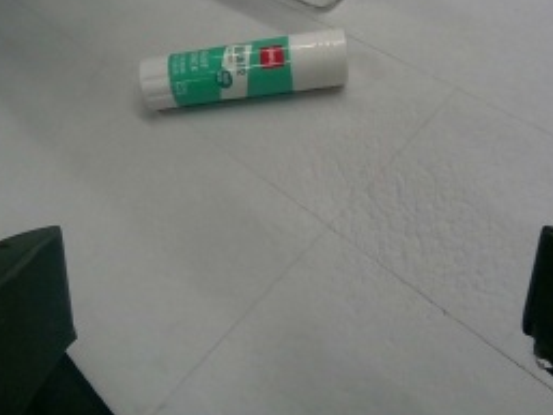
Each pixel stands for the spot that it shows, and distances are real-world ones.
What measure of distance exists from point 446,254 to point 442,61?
101mm

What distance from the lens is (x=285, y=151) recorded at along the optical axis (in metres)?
0.214

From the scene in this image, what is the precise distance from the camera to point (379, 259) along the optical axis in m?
0.184

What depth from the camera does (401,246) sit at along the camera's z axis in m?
0.185

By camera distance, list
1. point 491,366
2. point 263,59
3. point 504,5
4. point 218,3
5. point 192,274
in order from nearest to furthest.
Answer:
point 491,366 → point 192,274 → point 263,59 → point 504,5 → point 218,3

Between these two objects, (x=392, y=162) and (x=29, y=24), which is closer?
(x=392, y=162)

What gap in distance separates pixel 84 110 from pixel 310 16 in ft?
0.431

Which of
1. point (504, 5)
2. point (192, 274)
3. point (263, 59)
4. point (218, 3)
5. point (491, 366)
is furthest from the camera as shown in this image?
point (218, 3)

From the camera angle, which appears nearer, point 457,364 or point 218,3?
point 457,364

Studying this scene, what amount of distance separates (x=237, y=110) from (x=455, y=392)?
0.500ft

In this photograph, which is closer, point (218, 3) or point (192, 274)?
point (192, 274)

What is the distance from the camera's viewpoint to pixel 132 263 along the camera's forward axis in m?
0.196

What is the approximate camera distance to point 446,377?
160 millimetres

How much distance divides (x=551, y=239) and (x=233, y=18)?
0.740 ft

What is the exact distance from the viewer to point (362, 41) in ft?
0.791

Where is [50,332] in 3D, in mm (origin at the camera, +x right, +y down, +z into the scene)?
(-41, 23, 82)

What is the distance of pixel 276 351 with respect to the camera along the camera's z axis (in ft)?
0.562

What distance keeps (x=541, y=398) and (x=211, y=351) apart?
0.368 ft

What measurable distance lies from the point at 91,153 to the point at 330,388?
157mm

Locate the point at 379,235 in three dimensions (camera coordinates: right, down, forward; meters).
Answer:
(0.041, 0.011, 0.189)

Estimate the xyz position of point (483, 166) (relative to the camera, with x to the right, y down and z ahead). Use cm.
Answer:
(8.5, -1.7, 19.8)

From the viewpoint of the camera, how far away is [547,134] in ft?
0.662

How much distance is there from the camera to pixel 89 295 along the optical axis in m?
0.192
